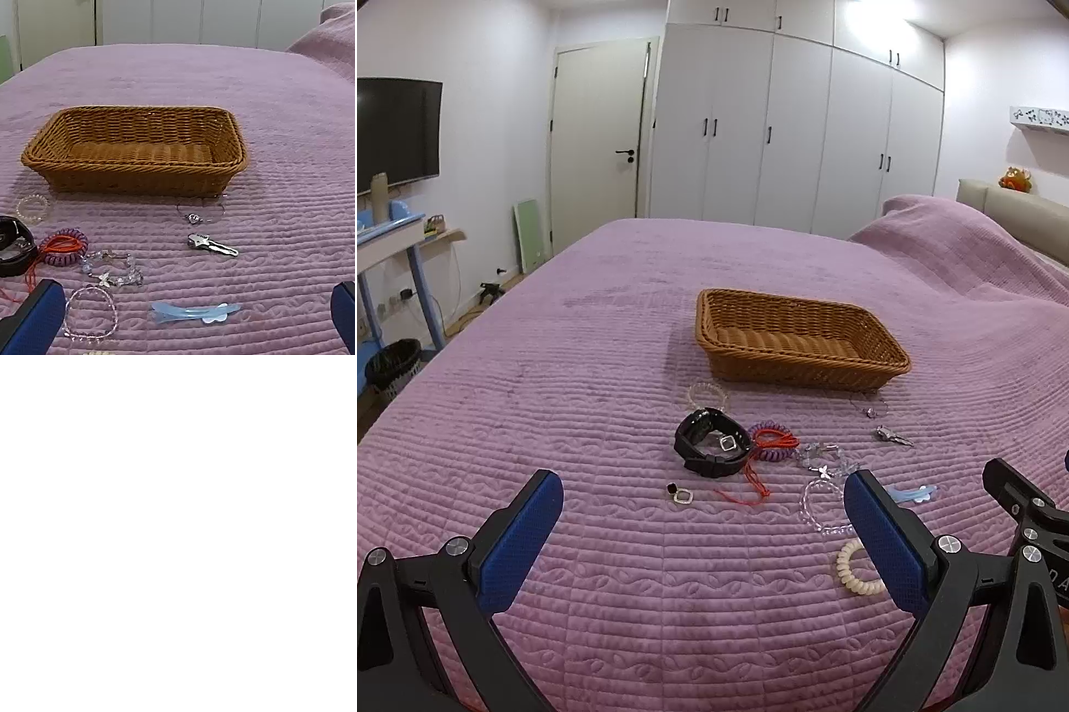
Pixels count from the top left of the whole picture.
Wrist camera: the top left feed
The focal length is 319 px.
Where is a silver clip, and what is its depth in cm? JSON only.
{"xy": [211, 245], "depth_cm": 34.3}
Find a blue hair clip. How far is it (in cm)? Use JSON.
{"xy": [193, 311], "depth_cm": 27.0}
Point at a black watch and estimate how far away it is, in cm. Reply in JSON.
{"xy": [3, 246], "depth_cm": 30.1}
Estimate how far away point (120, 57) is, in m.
1.148
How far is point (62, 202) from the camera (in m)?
0.386
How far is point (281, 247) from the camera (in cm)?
35.0
